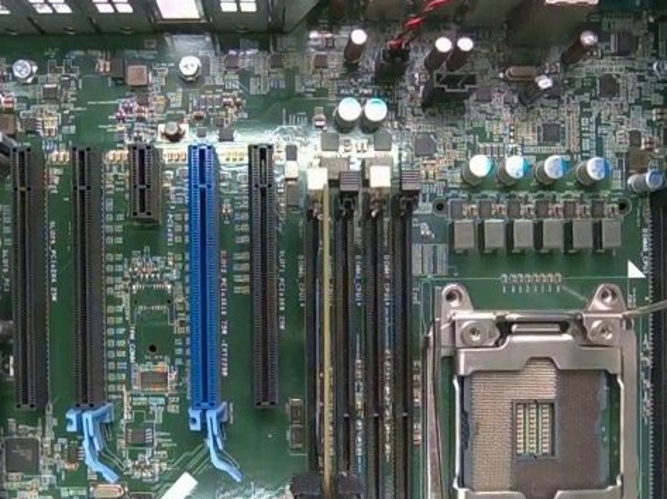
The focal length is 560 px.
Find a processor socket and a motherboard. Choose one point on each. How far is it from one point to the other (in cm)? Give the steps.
Processor socket: at (532, 429), depth ≈ 19.9 cm
Motherboard: at (164, 281), depth ≈ 20.0 cm
Offset in the image plane ≈ 14.3 cm
Depth offset = 20.0 - 19.9 = 0.1 cm
Straight-line distance = sqrt(offset in the image plane^2 + depth offset^2) = sqrt(14.3^2 + 0.1^2) = 14.3 cm
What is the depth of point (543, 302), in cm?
20.1
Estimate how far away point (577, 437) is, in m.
0.20
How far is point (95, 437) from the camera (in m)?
0.19
